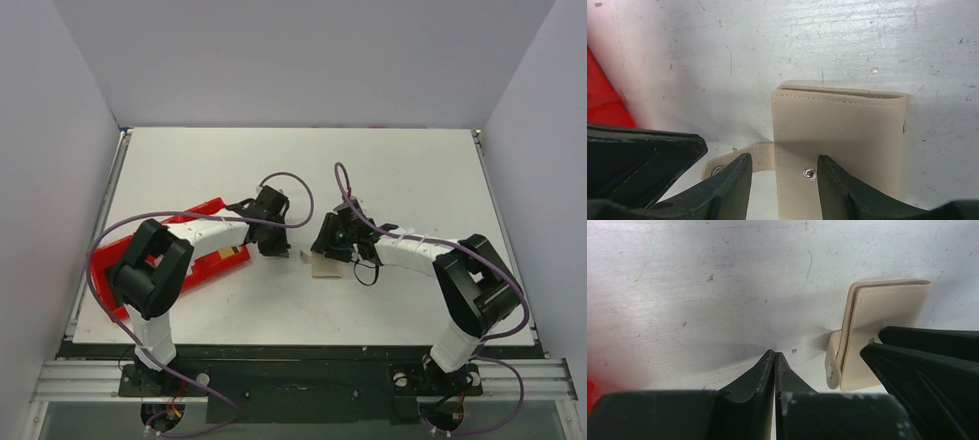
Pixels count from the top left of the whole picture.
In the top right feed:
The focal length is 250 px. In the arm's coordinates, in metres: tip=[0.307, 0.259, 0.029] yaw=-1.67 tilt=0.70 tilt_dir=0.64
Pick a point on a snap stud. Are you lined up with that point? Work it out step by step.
Snap stud: at (809, 173)
Where the gripper would land, going straight down: (794, 151)
Gap right in the image ≈ 0.011 m
Gap up in the image ≈ -0.013 m
Image right, in the arm's axes = (cos(yaw), sin(yaw)) = (cos(-1.67), sin(-1.67)) = (-0.099, -0.995)
Image up, in the arm's axes = (-sin(yaw), cos(yaw)) = (0.995, -0.099)
Move = gap right × image right + gap up × image up = 0.011 × (-0.099, -0.995) + (-0.013) × (0.995, -0.099) = (-0.014, -0.010) m
Target = tip + move = (0.307, 0.259) + (-0.014, -0.010) = (0.293, 0.249) m
Distance to move = √((-0.014)² + (-0.010)²) = 0.017 m
Lined up (within 0.02 m)? 0.017 < 0.02, so yes
